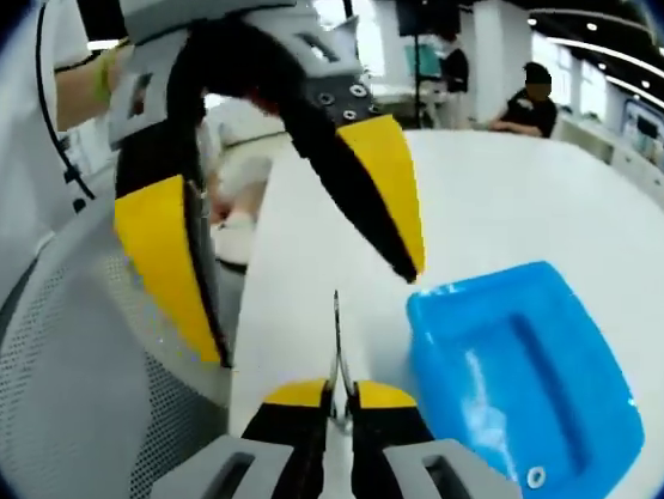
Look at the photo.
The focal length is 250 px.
[INFO] the spot at pixel (x=470, y=309) distance to camera: 15 cm
[INFO] the spot at pixel (x=418, y=361) → the blue plastic container at (x=491, y=369) length: 6 cm
[INFO] farther from viewpoint the spot at pixel (x=398, y=383) vs the spot at pixel (x=276, y=42): The spot at pixel (x=398, y=383)
[INFO] true distance the spot at pixel (x=276, y=42) to the spot at pixel (x=470, y=309): 18 cm
[INFO] the spot at pixel (x=531, y=198)/the spot at pixel (x=518, y=345) closer to camera: The spot at pixel (x=518, y=345)
[INFO] line length the spot at pixel (x=398, y=383) to the spot at pixel (x=367, y=334): 5 cm
